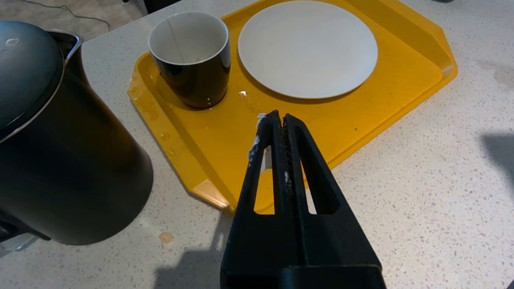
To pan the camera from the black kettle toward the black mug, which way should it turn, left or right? right
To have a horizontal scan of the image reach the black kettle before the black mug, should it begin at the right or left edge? left
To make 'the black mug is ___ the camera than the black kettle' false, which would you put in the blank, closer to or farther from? closer to
